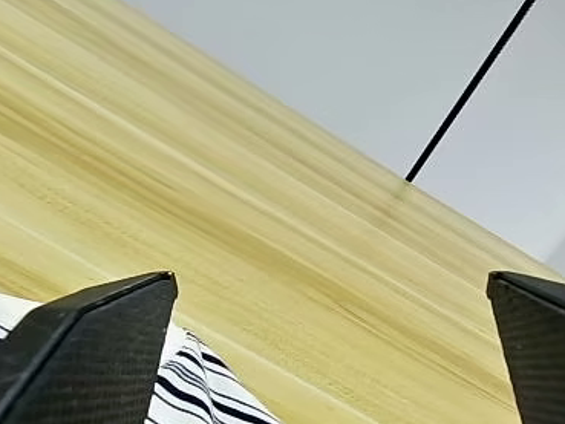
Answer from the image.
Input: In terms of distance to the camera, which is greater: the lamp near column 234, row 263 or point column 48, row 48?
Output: I can't tell, because I don't see any lamp.
